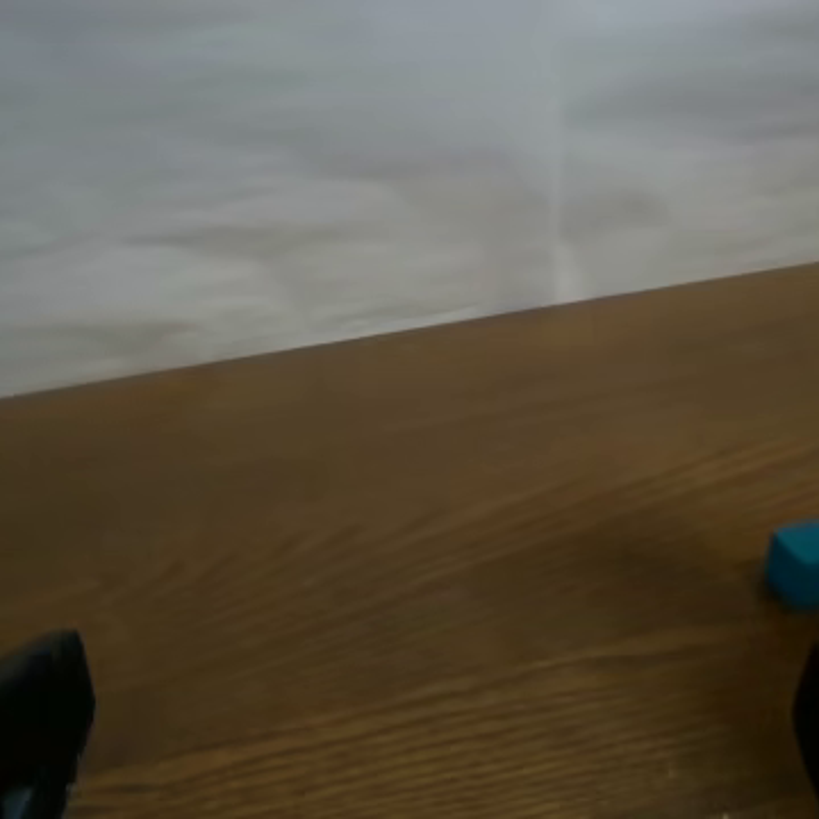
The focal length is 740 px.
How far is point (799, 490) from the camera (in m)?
0.409
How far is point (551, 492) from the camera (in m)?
0.427
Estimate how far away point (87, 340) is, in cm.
60.2
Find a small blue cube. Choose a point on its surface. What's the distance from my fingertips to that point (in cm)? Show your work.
Where the fingertips would meet: at (436, 684), depth ≈ 9.6 cm
Small blue cube: at (811, 556), depth ≈ 32.8 cm
Ahead = object depth - fingertip depth = 32.8 - 9.6 = 23.2 cm
Right of the fingertips ≈ 16.8 cm
Down from the fingertips ≈ 2.9 cm
Distance = √(ahead² + right² + down²) = √(23.2² + 16.8² + 2.9²) = 28.8 cm
